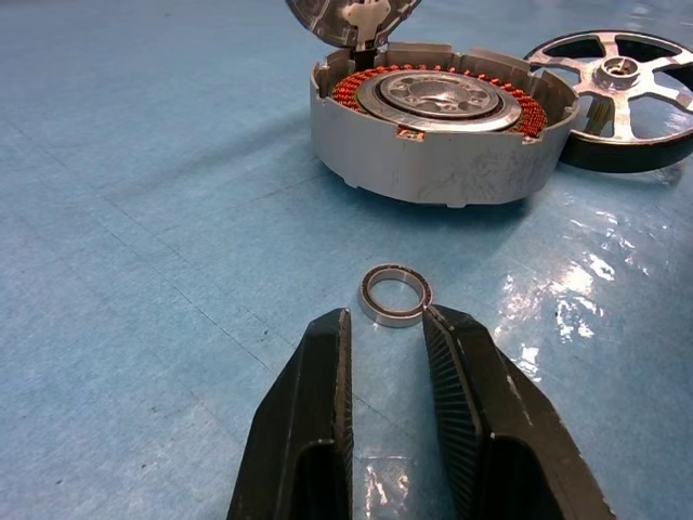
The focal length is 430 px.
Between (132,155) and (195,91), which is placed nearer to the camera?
(132,155)

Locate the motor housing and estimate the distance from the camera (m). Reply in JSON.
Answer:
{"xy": [434, 153], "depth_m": 0.125}

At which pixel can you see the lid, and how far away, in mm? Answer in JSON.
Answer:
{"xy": [623, 93], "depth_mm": 180}

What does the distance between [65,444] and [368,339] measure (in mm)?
71

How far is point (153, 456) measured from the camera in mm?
88

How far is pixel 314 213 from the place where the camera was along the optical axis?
150 mm

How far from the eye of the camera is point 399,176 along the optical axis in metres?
0.132

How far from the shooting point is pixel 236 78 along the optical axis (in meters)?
0.234

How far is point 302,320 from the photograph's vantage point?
11.6 centimetres

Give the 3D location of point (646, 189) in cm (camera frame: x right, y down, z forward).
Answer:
(12.3, -3.1, 17.3)

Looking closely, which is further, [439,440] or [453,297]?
[453,297]

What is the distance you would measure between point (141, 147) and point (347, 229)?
97mm

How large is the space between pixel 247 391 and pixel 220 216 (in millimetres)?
68

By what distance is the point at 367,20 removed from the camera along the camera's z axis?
0.171m

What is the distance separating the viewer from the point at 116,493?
0.082 metres

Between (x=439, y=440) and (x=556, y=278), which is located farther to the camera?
(x=556, y=278)

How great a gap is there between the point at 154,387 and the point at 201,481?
0.026 meters

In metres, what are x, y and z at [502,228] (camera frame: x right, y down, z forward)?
(0.055, -0.013, 0.149)

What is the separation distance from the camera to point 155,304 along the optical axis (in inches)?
4.57

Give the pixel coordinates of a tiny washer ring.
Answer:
[394, 294]
